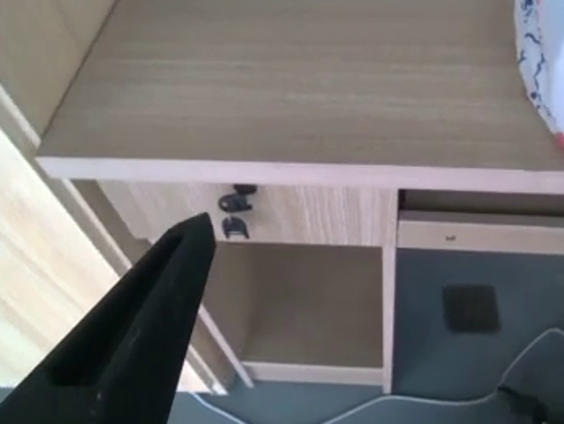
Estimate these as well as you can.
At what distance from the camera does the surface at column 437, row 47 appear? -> I'd estimate 20.3 in.
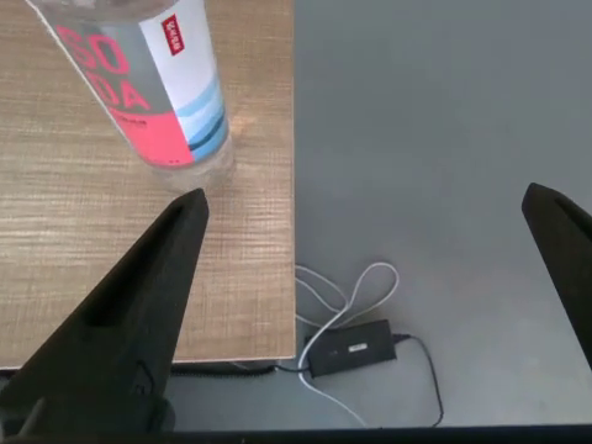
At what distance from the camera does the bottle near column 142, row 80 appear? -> I'd estimate 6.4 in.
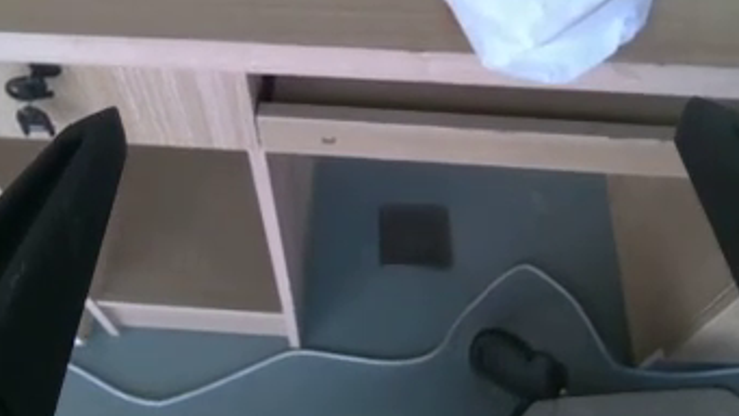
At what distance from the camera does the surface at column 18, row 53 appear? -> I'd estimate 17.3 in.
